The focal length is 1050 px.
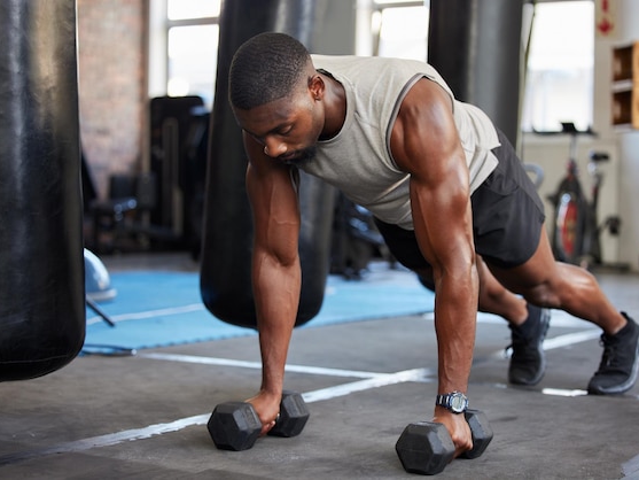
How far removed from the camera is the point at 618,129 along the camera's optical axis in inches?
303

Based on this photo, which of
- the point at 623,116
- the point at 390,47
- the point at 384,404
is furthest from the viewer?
the point at 390,47

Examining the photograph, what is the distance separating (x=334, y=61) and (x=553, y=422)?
0.96 metres

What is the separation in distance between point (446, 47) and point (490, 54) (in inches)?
5.1

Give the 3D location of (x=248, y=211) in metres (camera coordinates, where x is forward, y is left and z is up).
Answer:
(2.74, 0.19, 0.07)

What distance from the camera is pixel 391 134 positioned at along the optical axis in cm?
198

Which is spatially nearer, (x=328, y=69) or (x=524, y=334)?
(x=328, y=69)

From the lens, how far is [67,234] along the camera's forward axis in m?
1.95

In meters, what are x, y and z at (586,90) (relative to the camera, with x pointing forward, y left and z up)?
(8.68, -2.22, 1.24)

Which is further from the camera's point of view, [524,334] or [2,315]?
[524,334]

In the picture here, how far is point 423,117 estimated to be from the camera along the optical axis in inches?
76.2

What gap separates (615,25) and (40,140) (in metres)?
6.98

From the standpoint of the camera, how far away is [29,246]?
186 centimetres

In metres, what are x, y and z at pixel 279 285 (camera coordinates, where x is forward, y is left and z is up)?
(2.21, 0.08, -0.10)

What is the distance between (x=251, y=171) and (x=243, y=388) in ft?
2.69

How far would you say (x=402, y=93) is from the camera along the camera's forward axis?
1.97m

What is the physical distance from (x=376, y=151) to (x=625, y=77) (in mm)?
6093

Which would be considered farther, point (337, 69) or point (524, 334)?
point (524, 334)

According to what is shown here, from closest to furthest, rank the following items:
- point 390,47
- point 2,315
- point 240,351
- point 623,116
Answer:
point 2,315
point 240,351
point 623,116
point 390,47

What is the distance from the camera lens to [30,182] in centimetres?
186

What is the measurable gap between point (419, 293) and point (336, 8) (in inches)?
110

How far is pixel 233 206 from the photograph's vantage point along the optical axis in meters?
2.75

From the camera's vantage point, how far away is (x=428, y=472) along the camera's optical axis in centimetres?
187
